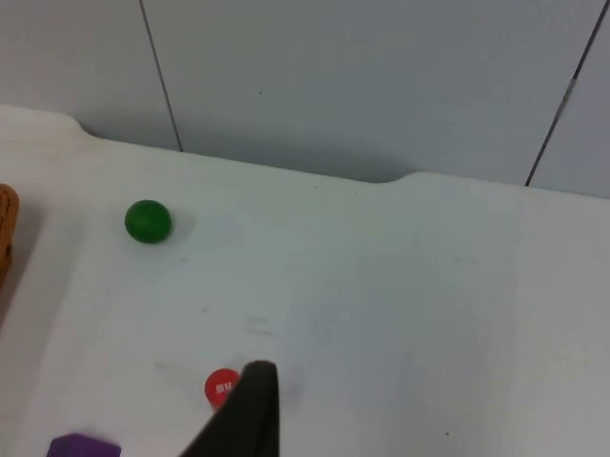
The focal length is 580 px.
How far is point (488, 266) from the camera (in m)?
0.577
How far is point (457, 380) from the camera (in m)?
0.506
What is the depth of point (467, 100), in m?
0.562
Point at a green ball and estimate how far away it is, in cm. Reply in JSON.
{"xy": [147, 216], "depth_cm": 57.4}
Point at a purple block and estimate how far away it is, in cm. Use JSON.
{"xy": [67, 443], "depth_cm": 46.2}
